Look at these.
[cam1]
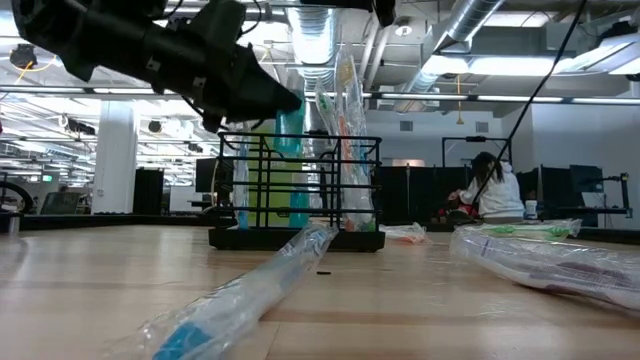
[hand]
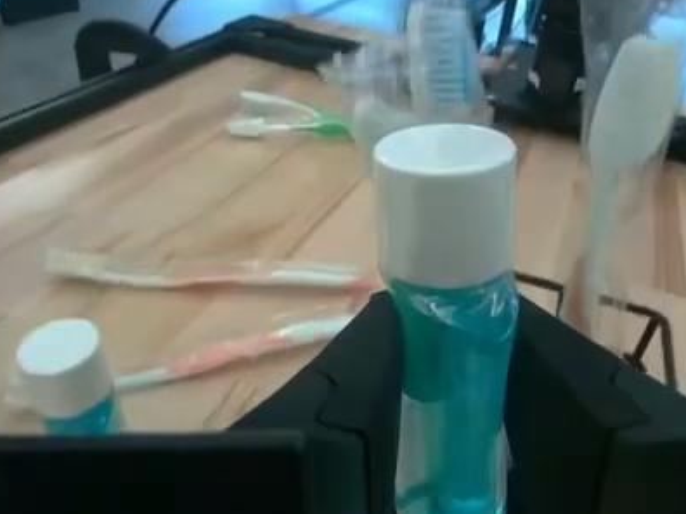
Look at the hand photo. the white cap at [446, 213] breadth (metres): 0.022
